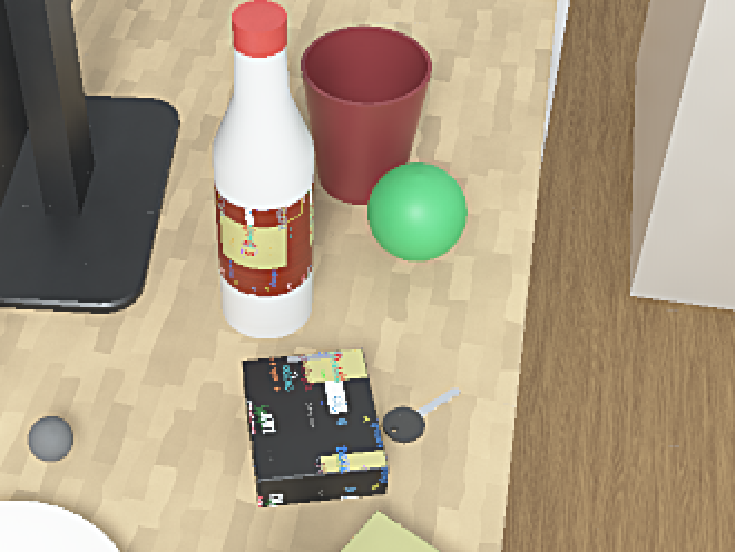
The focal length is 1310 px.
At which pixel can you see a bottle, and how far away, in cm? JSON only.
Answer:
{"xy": [263, 183], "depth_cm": 74.7}

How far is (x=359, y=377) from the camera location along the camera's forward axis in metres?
0.790

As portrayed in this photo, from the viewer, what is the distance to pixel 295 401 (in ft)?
2.543

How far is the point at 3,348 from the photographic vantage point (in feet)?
2.723

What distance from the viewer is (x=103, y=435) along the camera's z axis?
78.6 centimetres

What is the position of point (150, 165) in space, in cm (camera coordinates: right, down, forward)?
(-15.8, -8.0, 94.2)

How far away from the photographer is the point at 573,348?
1.817m

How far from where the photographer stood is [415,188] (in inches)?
33.59

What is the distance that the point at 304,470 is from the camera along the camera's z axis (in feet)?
2.433

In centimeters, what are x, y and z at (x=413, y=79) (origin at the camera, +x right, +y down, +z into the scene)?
(3.2, -13.8, 91.5)

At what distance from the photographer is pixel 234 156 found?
0.742 meters
